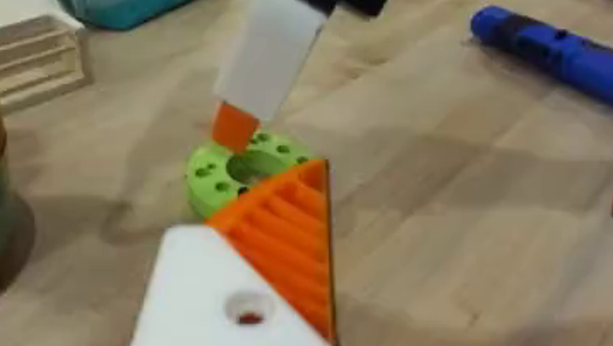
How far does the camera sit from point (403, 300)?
1.199ft

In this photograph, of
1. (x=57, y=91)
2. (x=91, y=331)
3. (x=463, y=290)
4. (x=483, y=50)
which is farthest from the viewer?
(x=483, y=50)

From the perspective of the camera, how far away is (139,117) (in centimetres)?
48.7

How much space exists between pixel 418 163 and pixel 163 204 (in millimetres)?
189

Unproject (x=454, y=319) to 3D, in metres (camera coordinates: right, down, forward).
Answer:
(0.085, 0.084, 0.357)

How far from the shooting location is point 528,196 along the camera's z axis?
1.474 ft

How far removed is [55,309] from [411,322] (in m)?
0.20

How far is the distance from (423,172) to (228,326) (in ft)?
1.22

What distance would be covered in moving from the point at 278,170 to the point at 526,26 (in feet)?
1.04

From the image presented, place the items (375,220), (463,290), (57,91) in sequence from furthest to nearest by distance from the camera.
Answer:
(57,91) → (375,220) → (463,290)

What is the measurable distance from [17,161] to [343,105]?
25.0 centimetres

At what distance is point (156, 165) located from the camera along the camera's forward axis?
443 millimetres

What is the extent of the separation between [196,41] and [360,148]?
0.685 ft

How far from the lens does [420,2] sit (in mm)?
702

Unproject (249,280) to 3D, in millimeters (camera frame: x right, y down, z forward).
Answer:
(-10, 19, 115)

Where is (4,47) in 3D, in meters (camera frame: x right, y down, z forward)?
(-0.225, -0.094, 0.472)

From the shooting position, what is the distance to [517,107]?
1.783ft

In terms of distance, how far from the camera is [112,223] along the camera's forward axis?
15.62 inches

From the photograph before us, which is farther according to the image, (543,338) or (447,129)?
(447,129)

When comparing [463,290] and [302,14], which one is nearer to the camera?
[302,14]

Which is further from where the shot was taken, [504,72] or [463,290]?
[504,72]

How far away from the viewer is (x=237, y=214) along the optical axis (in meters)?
0.14

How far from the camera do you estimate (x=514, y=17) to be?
1.982 feet
